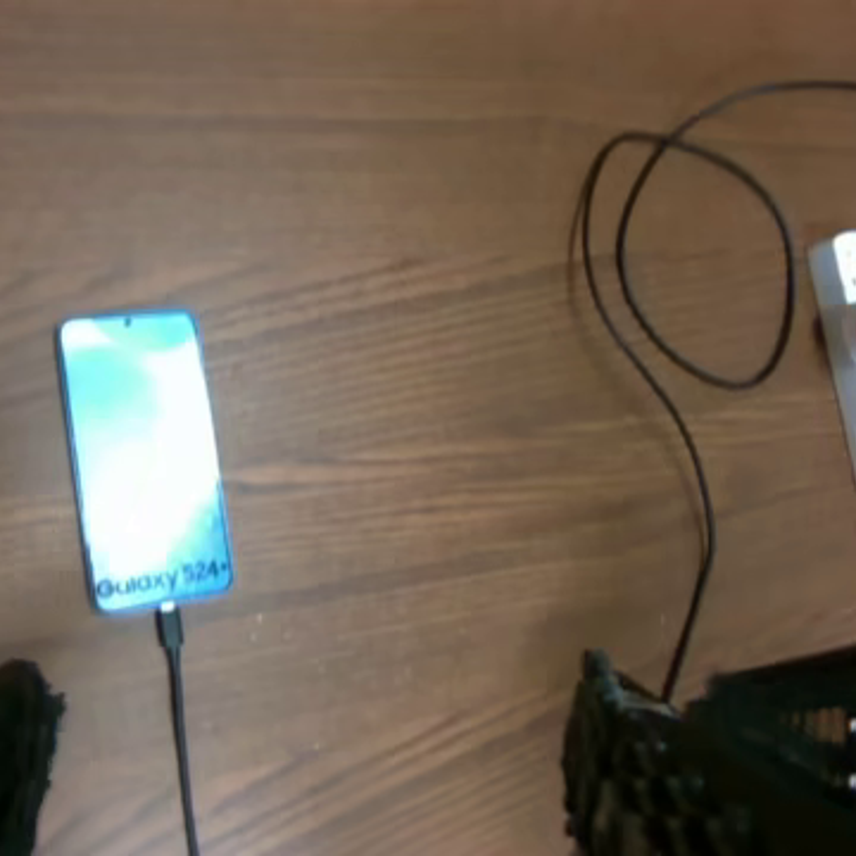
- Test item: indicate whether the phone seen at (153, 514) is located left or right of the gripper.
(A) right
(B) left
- (B)
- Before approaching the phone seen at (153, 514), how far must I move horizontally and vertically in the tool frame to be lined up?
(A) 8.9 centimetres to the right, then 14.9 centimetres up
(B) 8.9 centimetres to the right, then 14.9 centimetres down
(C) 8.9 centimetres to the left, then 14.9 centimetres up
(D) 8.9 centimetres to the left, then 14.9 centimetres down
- (D)
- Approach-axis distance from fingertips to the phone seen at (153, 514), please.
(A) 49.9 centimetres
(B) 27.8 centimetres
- (B)
